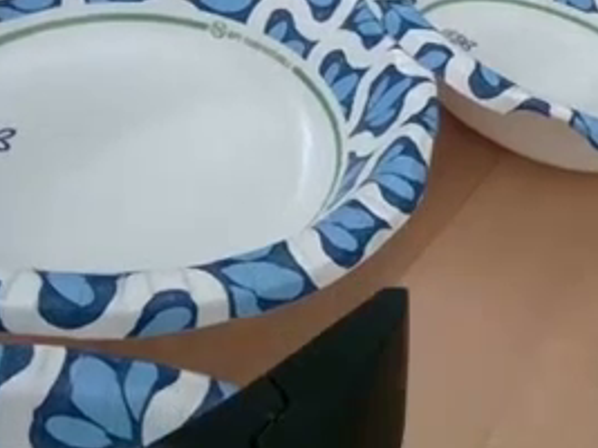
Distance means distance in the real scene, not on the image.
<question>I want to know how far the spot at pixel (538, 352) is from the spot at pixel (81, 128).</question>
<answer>About 16.8 cm.</answer>
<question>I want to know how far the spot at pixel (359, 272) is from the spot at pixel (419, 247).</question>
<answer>About 2.6 cm.</answer>
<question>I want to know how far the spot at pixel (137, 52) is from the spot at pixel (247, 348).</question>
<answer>About 12.7 cm.</answer>
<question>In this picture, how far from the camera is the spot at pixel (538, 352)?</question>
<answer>That's 22.8 cm.</answer>
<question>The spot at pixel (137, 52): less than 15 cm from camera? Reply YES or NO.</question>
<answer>NO</answer>
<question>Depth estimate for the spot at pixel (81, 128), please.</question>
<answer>It's 25.8 cm away.</answer>
